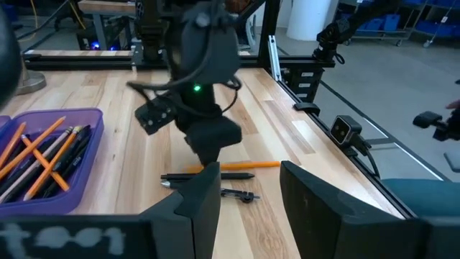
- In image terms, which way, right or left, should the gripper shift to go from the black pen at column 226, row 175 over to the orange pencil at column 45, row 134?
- Left
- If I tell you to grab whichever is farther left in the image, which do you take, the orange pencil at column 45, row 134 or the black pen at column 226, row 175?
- The orange pencil
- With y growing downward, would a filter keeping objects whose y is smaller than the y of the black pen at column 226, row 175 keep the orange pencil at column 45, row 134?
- Yes
